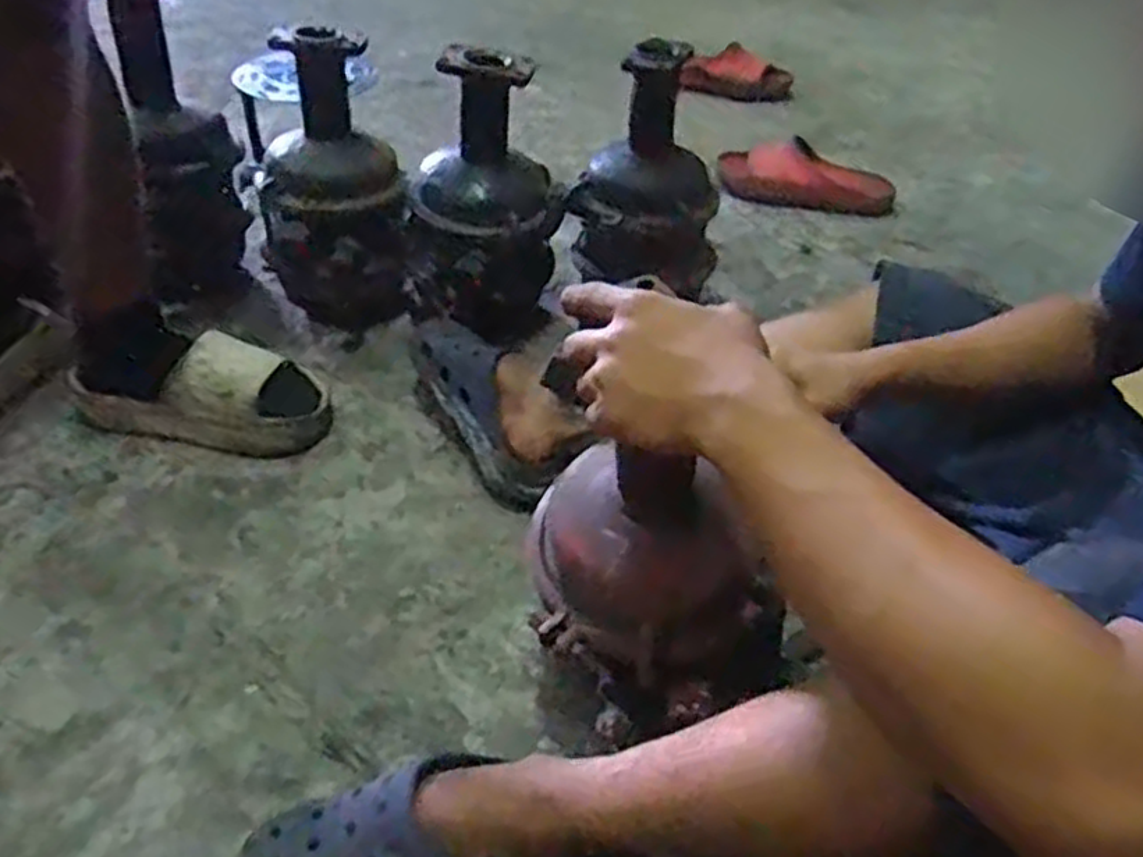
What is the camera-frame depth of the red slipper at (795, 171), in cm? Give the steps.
Opposite edges: (716, 165), (895, 189)
Physical size parallel to the image plane ≈ 28.7 cm
Size in pixels = √((895 − 716)² + (189 − 165)²) = 181 px
Focal length ≈ 920 px
Distance from the camera = focal length × physical size ÷ size in pixels = 920 × 28.7 ÷ 181 = 145.9 cm
